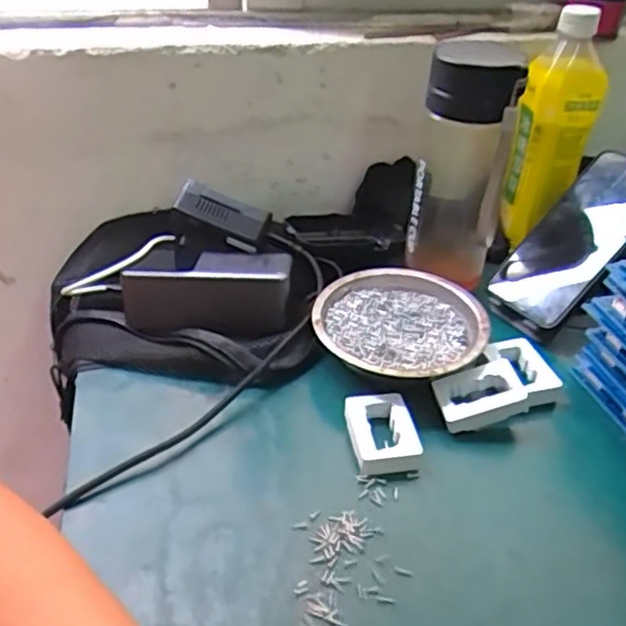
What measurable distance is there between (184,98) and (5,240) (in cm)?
22.0

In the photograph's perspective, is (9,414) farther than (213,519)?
Yes

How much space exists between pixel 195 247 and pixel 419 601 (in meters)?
0.333

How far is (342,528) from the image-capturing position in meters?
0.391

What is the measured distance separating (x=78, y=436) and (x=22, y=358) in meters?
0.254

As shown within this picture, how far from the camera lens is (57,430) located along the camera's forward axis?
28.27 inches

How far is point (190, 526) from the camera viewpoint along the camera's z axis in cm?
39.3

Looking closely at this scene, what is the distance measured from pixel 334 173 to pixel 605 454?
1.152ft

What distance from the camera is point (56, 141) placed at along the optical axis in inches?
23.23

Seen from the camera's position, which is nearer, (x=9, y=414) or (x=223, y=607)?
(x=223, y=607)

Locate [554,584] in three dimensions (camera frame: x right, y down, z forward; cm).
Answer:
(13.4, 15.1, 37.0)

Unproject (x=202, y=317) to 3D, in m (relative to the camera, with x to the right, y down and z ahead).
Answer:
(-0.088, 0.004, 0.534)

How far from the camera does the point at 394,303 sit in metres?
0.541

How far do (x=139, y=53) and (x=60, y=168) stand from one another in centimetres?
12.8

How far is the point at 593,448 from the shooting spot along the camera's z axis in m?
0.458

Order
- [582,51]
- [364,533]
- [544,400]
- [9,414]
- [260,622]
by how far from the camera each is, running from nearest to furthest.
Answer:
[260,622], [364,533], [544,400], [582,51], [9,414]

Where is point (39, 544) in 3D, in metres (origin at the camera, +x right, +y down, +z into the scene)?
(-0.128, 0.109, 0.311)

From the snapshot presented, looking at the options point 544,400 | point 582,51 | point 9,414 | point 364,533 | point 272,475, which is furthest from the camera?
point 9,414

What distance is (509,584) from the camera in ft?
1.198

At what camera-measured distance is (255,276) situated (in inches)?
19.95

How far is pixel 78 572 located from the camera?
1.001ft

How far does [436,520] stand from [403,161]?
36.0 cm

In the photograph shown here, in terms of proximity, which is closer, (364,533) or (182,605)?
(182,605)
